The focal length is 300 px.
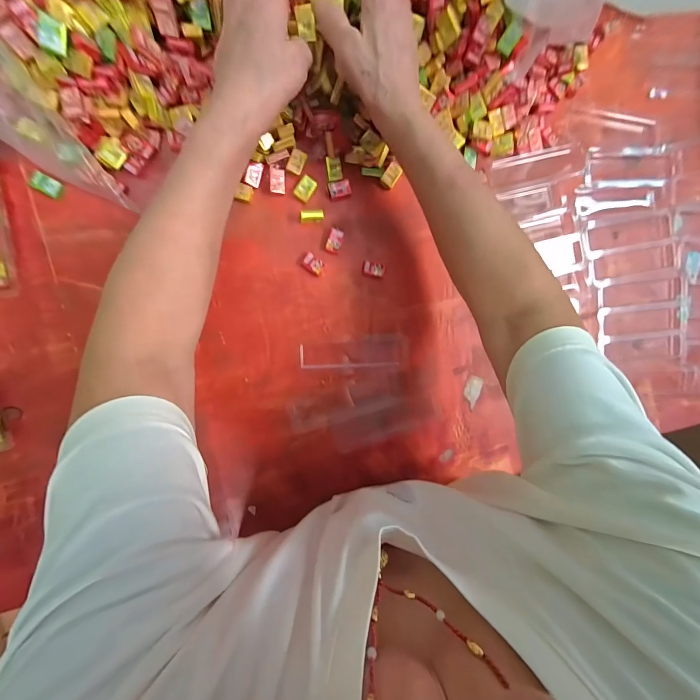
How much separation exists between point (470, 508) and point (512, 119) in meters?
0.42

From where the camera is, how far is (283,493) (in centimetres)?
37.0

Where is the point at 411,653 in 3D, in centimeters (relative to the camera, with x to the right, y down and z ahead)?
(3.3, 16.3, 16.1)

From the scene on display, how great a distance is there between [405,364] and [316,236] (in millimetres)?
187

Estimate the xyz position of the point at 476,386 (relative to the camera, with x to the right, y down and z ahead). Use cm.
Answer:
(16.6, 4.8, 39.3)

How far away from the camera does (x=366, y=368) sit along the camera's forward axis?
0.37 m

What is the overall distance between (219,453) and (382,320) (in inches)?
9.71

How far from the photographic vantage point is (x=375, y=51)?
0.24 m

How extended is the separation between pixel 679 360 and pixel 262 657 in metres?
0.60

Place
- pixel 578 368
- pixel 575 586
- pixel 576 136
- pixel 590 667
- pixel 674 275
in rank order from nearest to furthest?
pixel 590 667, pixel 575 586, pixel 578 368, pixel 576 136, pixel 674 275

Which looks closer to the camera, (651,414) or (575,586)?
(575,586)

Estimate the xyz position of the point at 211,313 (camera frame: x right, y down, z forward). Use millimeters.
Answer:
(-157, -41, 339)

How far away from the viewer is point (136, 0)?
0.27 metres

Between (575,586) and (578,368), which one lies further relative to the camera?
(578,368)

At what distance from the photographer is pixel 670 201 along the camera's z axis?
39.9 centimetres

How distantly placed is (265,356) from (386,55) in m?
0.30

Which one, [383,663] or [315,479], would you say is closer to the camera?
[383,663]

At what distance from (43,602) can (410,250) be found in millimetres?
391

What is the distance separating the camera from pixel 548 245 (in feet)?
1.33

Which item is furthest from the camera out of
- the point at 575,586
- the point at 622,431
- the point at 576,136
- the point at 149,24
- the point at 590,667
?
the point at 576,136

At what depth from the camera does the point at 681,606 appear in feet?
0.45

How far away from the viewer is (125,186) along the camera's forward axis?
0.31 m

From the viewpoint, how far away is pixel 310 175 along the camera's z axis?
1.098 feet
